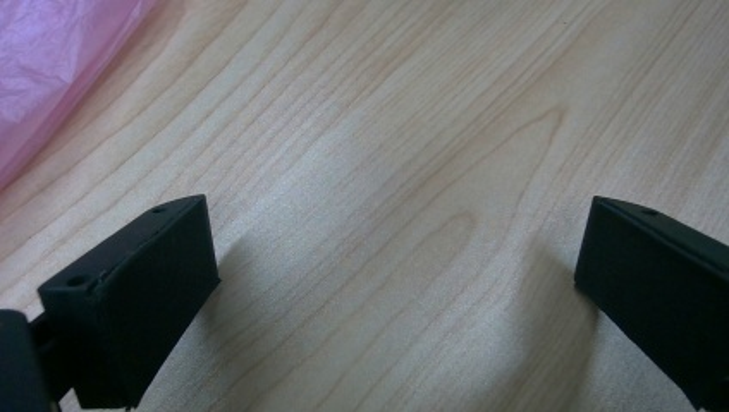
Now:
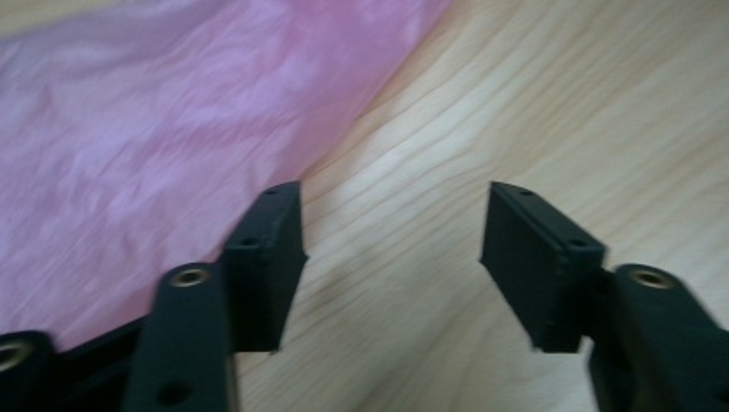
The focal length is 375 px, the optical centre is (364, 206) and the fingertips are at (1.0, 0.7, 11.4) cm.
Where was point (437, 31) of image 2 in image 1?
[138, 46]
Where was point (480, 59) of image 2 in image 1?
[186, 80]
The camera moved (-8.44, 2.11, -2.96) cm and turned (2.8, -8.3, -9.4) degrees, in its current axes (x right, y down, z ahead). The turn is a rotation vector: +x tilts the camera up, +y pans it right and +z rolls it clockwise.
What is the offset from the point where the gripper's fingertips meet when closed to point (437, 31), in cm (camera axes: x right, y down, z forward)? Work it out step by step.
In image 1: (138, 46)
Lens distortion: small
With the camera's turn undone = (138, 46) rotated by (-2.8, 8.3, 9.4) degrees = (234, 50)
Shift in x = 234 - 437 = -203 px
Pixels from centre = 234 - 364 = -130 px
Depth = (focal length * move right - pixels from centre * move ahead) / shift = (375 * (-8.44) - (-130) * (-2.96)) / (-203) = (-3165 - 384.8) / (-203) = -3549.8 / (-203) = 17.5 cm
Right of the camera = (x - centre x) * depth / focal length = (437 - 364) * 17.5 / 375 = 3.4 cm
Down from the camera = (y - centre y) * depth / focal length = (31 - 206) * 17.5 / 375 = -8.2 cm
Offset = (right, down, depth) - fingertips = (3.4, -8.2, 17.5) - (1.0, 0.7, 11.4) = (2.4, -8.9, 6.1) cm
Would the fingertips close on that exact spot? no
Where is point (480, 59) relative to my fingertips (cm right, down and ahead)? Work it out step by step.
In image 1: (186, 80)
Lens distortion: small
With the camera's turn undone = (186, 80) rotated by (-2.8, 8.3, 9.4) degrees = (270, 85)
Shift in x = 270 - 480 = -210 px
Pixels from centre = 270 - 364 = -94 px
Depth = (focal length * move right - pixels from centre * move ahead) / shift = (375 * (-8.44) - (-94) * (-2.96)) / (-210) = (-3165 - 278.24) / (-210) = -3443.24 / (-210) = 16.4 cm
Right of the camera = (x - centre x) * depth / focal length = (480 - 364) * 16.4 / 375 = 5.1 cm
Down from the camera = (y - centre y) * depth / focal length = (59 - 206) * 16.4 / 375 = -6.4 cm
Offset = (right, down, depth) - fingertips = (5.1, -6.4, 16.4) - (1.0, 0.7, 11.4) = (4.1, -7.1, 5.0) cm
Would the fingertips close on that exact spot? no
